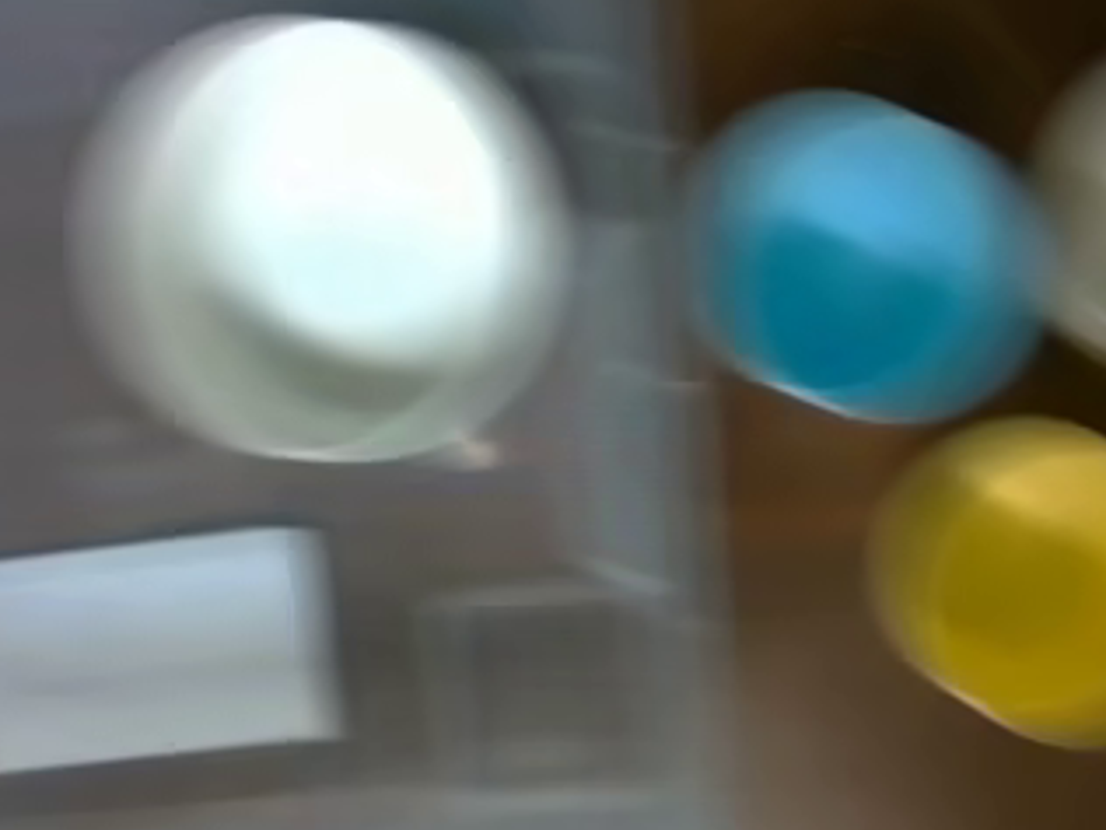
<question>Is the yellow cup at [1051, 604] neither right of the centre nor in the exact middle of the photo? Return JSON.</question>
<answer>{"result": "no"}</answer>
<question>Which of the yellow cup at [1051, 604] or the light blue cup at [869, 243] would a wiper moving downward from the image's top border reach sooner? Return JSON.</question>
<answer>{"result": "the light blue cup"}</answer>
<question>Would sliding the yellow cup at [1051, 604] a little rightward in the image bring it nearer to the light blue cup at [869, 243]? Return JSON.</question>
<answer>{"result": "no"}</answer>
